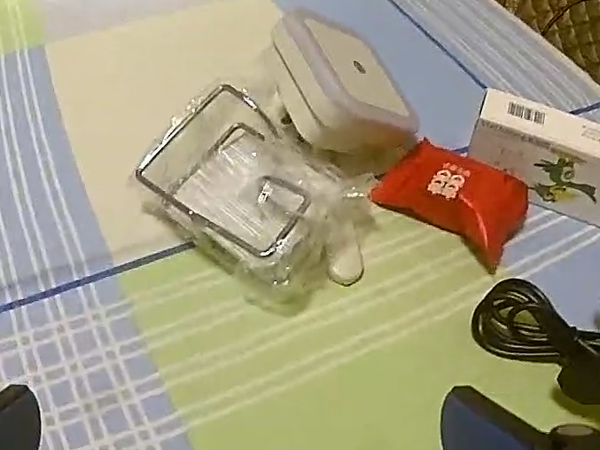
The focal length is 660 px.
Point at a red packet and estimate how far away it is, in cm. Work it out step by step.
Pixel: (449, 191)
Endpoints: (398, 163), (517, 231)
Size in the image = √((517 − 398)² + (231 − 163)²) = 137 px
Real size ≈ 6.0 cm
Depth = focal length × real size ÷ size in the image = 660 × 6.0 ÷ 137 = 28.9 cm
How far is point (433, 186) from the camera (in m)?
0.270
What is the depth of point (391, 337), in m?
0.242
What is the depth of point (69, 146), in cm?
30.7
